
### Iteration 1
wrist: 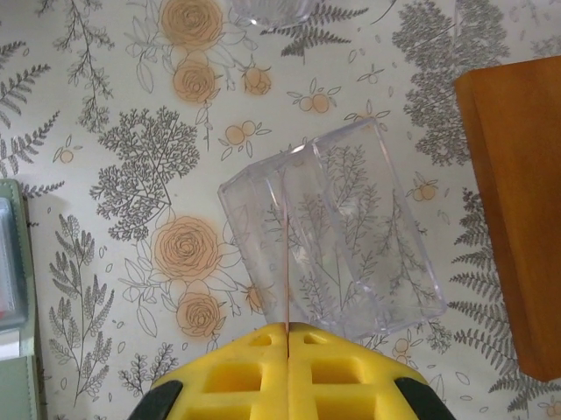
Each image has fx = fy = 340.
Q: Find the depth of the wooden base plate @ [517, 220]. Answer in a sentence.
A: The wooden base plate @ [517, 220] is at a depth of 8.9 inches.

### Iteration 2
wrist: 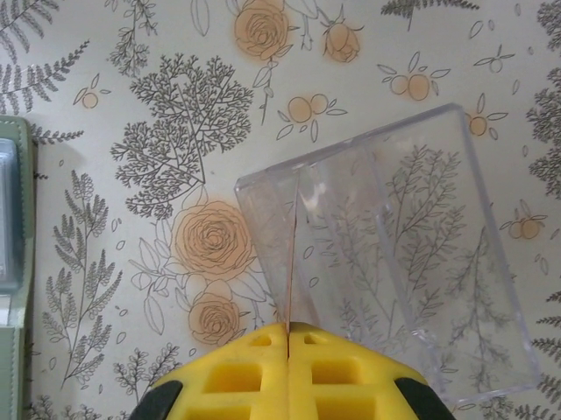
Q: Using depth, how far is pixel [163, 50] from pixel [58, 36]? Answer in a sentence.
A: The real-world distance between pixel [163, 50] and pixel [58, 36] is approximately 2.0 inches.
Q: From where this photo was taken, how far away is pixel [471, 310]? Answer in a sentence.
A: In this image, the depth of pixel [471, 310] is roughly 7.1 inches.
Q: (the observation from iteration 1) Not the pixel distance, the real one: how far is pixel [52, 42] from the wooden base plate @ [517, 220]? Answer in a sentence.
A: Measured in 3D, the distance from pixel [52, 42] to the wooden base plate @ [517, 220] is 12.5 inches.
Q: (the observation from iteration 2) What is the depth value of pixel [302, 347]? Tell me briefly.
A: The z-distance from the camera to pixel [302, 347] is 2.9 inches.

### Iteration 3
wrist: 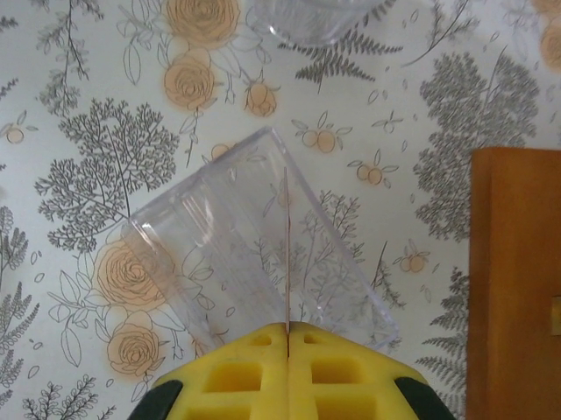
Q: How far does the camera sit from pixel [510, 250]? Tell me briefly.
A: Pixel [510, 250] has a depth from the camera of 8.3 inches.

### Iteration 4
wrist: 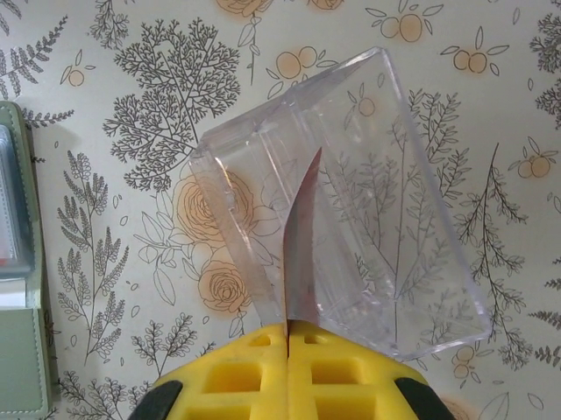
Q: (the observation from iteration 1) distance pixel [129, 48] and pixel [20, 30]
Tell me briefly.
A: From pixel [129, 48] to pixel [20, 30] it is 2.5 inches.

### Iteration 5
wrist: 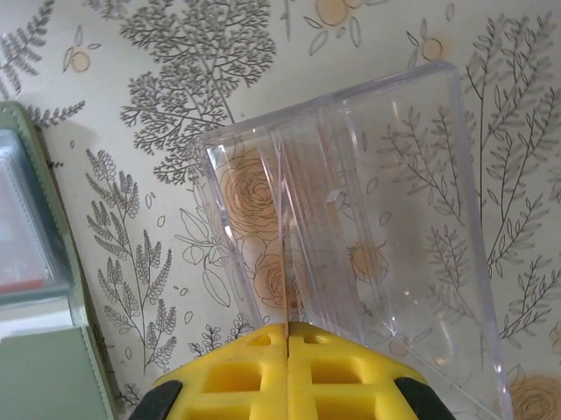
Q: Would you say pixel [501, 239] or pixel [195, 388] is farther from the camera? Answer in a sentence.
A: In this photo, of pixel [501, 239] and pixel [195, 388], the more distant one is pixel [501, 239].

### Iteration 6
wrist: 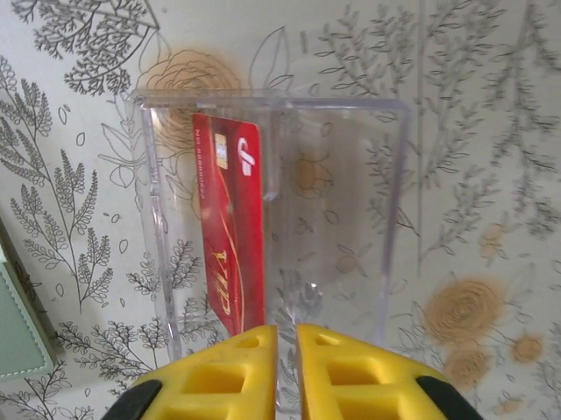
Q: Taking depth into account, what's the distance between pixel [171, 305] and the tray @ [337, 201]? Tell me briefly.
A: Going straight from pixel [171, 305] to the tray @ [337, 201] covers 3.7 inches.
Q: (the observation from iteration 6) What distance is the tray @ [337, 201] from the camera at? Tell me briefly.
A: Measured from the camera, the tray @ [337, 201] is 6.1 inches away.
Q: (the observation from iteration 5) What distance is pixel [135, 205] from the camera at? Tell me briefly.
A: Looking through the camera, pixel [135, 205] is about 5.9 inches away.
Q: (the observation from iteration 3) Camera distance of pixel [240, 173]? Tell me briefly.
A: Pixel [240, 173] lies at roughly 7.5 inches from the camera.
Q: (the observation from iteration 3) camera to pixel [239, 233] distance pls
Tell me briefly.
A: The depth at pixel [239, 233] is 7.6 inches.
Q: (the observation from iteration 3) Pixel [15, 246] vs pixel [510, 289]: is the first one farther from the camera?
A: no
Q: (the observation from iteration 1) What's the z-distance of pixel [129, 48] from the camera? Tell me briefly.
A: The image puts pixel [129, 48] at a depth of 8.4 inches.
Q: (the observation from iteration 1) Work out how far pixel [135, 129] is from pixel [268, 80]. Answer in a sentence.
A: Pixel [268, 80] lies at a distance from pixel [135, 129] of about 3.6 inches.
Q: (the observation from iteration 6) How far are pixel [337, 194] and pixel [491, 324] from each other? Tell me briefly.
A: The Euclidean distance from pixel [337, 194] to pixel [491, 324] measures 4.9 inches.
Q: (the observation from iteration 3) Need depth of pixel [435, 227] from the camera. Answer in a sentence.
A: The distance from the camera to pixel [435, 227] comes out to 8.6 inches.
